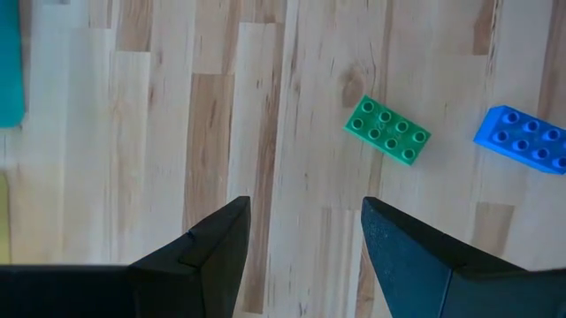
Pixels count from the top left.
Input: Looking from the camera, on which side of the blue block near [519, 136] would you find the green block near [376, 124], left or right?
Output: left
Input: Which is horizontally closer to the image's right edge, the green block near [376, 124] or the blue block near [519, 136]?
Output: the blue block
